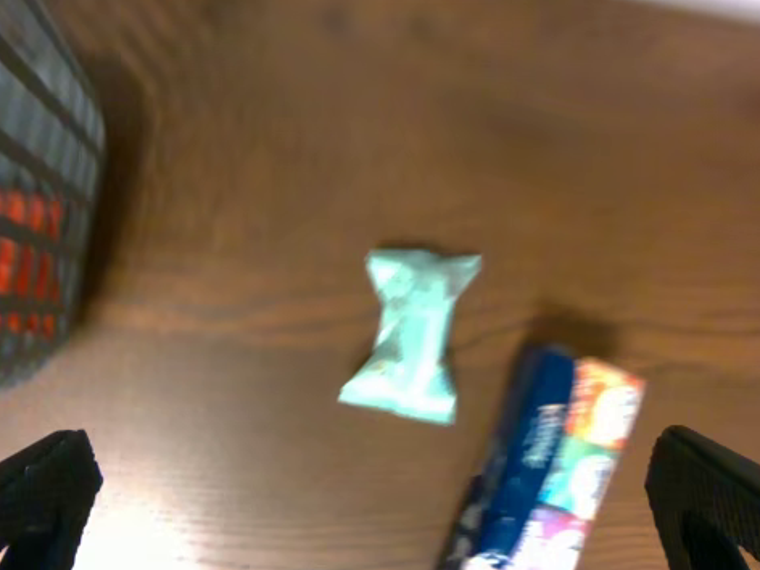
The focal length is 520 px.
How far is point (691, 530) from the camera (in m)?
0.085
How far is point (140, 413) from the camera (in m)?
0.385
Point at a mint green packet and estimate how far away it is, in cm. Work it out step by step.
Position in the image: (401, 384)
Edge pixels: (395, 413), (423, 251)
Size in the image = √((423 - 395)² + (413 - 251)²) = 164 px
True size ≈ 12.5 cm
Depth = focal length · true size / size in the image = 520 · 12.5 / 164 = 39.6 cm
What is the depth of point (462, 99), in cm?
43.9
